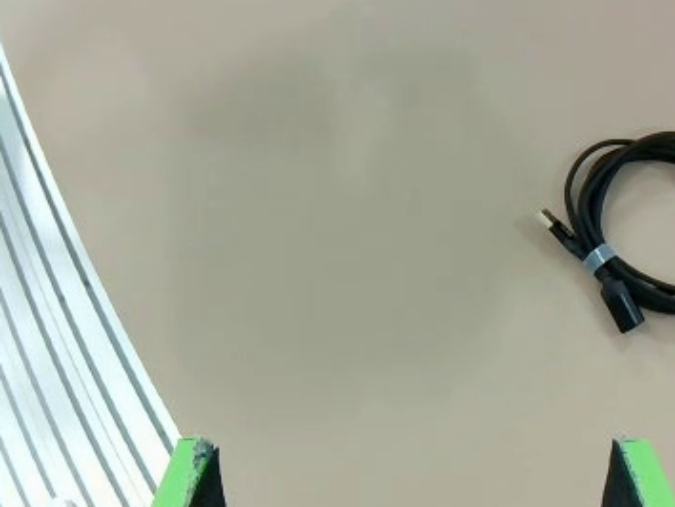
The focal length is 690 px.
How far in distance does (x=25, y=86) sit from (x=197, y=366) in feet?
1.025

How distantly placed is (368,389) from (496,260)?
0.387 feet

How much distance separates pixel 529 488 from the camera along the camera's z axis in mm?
377

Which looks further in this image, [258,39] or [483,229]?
[258,39]

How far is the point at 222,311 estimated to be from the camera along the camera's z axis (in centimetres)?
44.6

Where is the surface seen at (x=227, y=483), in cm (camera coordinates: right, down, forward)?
(-6.9, 14.0, 40.1)

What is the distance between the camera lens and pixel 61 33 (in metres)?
0.573

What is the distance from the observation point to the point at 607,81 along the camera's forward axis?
482 mm

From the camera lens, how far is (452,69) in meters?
0.501

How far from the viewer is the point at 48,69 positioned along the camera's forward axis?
1.825 feet

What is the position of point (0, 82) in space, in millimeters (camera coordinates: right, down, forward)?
(-421, -213, 766)

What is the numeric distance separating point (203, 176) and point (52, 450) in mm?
300

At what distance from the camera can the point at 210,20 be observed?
551 mm

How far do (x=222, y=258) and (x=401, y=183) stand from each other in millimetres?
132

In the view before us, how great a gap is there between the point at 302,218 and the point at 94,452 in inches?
11.74

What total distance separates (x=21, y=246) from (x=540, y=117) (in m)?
0.522

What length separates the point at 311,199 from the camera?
47.0 centimetres

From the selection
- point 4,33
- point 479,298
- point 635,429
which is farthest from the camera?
point 4,33

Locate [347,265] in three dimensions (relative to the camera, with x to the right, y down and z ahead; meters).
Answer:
(0.007, 0.008, 0.448)

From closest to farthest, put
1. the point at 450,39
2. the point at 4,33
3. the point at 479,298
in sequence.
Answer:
the point at 479,298, the point at 450,39, the point at 4,33

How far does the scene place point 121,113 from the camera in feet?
1.718

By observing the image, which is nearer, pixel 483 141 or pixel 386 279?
pixel 386 279

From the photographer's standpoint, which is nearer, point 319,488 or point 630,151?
point 319,488
